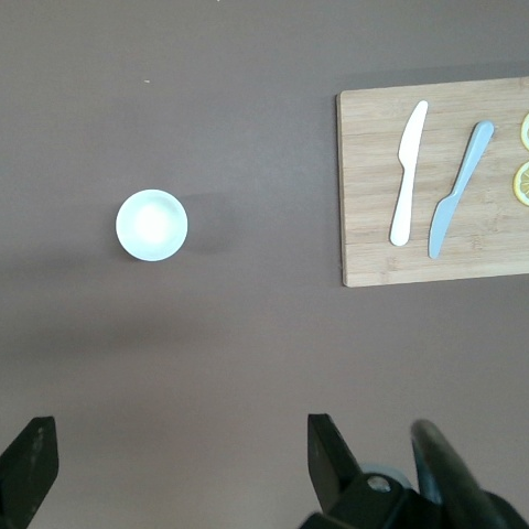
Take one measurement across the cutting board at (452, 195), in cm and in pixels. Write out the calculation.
True size: about 23.8 cm
Edge pixels: (444, 84), (458, 278)
Size in the image = sqrt((458 - 444)^2 + (278 - 84)^2) = 195 px
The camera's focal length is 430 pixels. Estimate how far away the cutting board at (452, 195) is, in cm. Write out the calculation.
Depth = focal length * true size / size in the image = 430 * 23.8 / 195 = 52.5 cm
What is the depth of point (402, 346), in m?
0.56
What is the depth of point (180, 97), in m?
0.51
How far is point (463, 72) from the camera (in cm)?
51.2
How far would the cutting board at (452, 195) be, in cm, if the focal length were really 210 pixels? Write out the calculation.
Depth = focal length * true size / size in the image = 210 * 23.8 / 195 = 25.6 cm
